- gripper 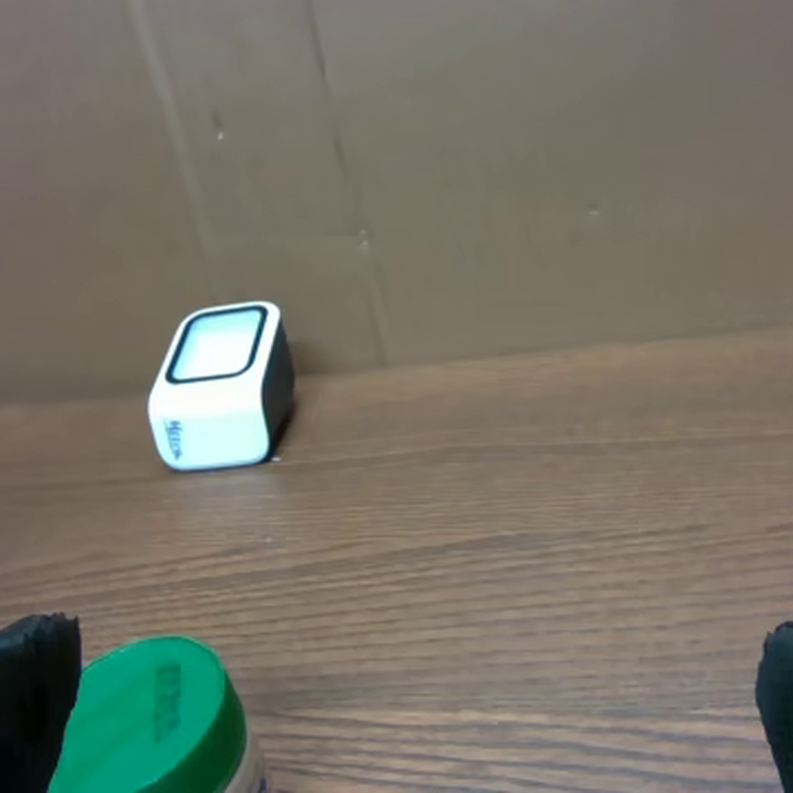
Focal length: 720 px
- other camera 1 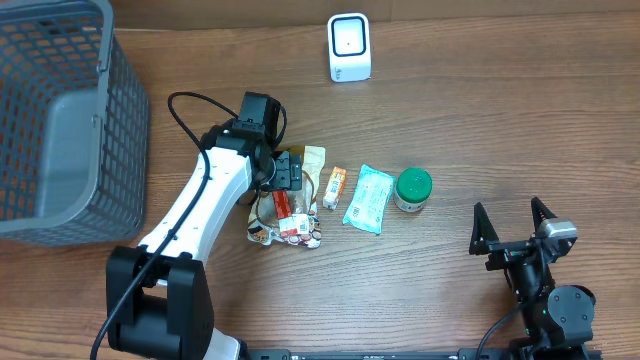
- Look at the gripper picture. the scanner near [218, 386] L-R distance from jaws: Left by 14.9 cm.
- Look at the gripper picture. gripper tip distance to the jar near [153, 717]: 16.7 cm.
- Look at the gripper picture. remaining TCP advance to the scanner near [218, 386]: 39.9 cm.
